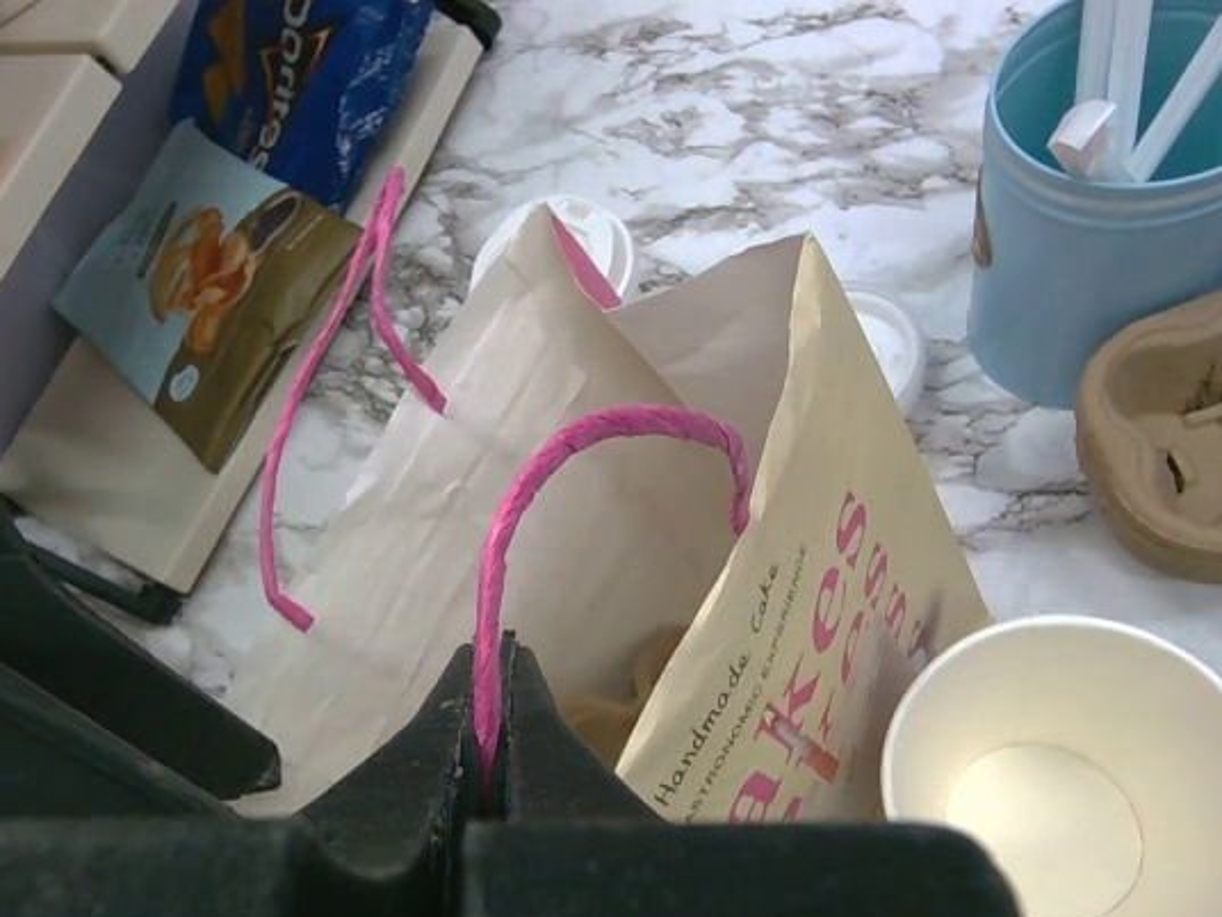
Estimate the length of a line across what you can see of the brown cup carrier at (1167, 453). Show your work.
Real size: about 10.6 cm
Opposite edges: (1167, 311), (1167, 571)
Apparent size = 571 - 311 = 260 px
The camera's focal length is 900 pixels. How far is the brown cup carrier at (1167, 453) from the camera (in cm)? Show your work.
Depth = focal length * real size / apparent size = 900 * 10.6 / 260 = 36.7 cm
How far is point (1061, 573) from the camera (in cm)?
41.8
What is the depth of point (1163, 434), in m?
0.382
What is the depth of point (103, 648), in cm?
21.7
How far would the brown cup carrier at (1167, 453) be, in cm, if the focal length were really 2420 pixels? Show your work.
Depth = focal length * real size / apparent size = 2420 * 10.6 / 260 = 98.7 cm
